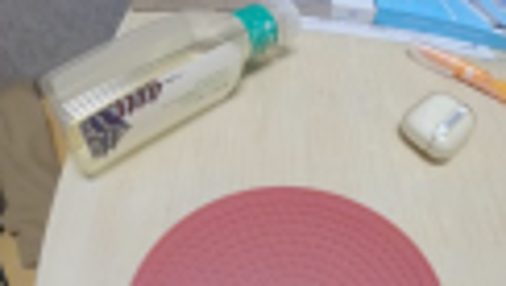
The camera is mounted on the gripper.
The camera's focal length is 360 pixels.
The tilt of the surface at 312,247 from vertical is 89°.
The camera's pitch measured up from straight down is 41°.
